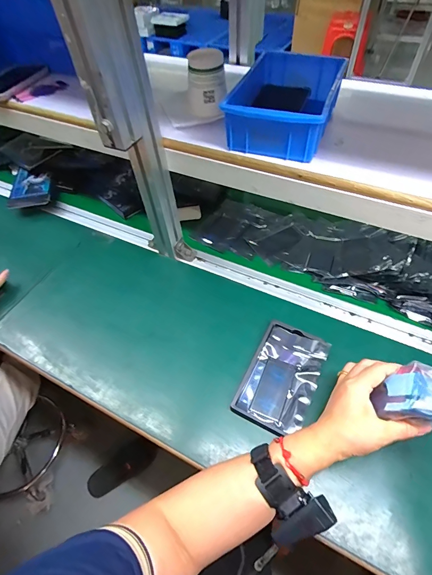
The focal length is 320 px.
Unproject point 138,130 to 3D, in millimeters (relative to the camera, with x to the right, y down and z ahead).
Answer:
(-104, -210, 428)

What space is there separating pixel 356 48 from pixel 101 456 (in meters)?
2.803

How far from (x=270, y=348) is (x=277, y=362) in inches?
0.98

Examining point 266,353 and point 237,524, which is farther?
point 266,353

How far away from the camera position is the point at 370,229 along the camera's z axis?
2.023 ft

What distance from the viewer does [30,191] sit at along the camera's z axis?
0.743 m

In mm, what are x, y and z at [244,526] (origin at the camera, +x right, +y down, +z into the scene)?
(32, 267, 356)

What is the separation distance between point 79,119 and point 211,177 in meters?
0.452

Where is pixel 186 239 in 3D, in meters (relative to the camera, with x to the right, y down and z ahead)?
(-0.060, -0.096, 0.646)

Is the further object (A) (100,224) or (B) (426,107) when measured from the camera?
(A) (100,224)

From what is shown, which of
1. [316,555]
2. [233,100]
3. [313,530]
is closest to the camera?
[313,530]

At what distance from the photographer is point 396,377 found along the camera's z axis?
357mm

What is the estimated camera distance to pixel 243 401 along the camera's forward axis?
18.12 inches

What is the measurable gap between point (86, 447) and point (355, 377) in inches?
47.09

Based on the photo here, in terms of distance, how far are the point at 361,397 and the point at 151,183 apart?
1.360ft

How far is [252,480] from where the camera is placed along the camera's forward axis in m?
0.358

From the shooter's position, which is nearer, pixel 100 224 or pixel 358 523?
pixel 358 523

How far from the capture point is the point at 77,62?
1.133 feet

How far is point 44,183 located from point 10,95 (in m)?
0.224

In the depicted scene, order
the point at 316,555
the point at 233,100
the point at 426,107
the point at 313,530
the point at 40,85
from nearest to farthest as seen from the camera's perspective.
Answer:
1. the point at 313,530
2. the point at 233,100
3. the point at 426,107
4. the point at 40,85
5. the point at 316,555

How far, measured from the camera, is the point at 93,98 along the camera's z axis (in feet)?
1.229

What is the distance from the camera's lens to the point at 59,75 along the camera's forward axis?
0.638 m

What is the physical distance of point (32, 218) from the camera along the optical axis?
0.746 meters
